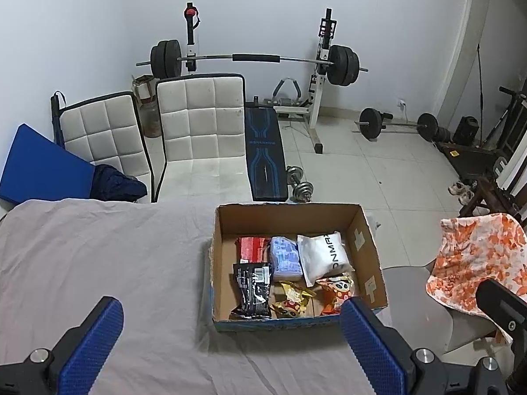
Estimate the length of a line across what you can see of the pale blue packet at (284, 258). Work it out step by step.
True span ≈ 6.8 cm
Edges: (269, 261), (299, 256)
Span in the image = sqrt((299 - 269)^2 + (261 - 256)^2) = 30 px
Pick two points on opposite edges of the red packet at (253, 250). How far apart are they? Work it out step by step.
True span ≈ 6.4 cm
Edges: (238, 250), (267, 250)
Span in the image = 267 - 238 = 29 px
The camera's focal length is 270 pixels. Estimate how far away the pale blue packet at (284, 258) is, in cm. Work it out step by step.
Depth = focal length * true span / span in the image = 270 * 6.8 / 30 = 61.2 cm
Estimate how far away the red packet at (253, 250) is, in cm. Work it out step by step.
Depth = focal length * true span / span in the image = 270 * 6.4 / 29 = 59.6 cm
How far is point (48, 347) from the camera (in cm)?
46.2
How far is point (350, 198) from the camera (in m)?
1.70
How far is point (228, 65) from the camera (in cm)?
189.1
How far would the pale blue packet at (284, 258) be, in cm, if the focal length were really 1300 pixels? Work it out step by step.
Depth = focal length * true span / span in the image = 1300 * 6.8 / 30 = 294.7 cm
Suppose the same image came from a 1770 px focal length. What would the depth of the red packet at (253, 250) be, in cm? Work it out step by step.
Depth = focal length * true span / span in the image = 1770 * 6.4 / 29 = 390.6 cm
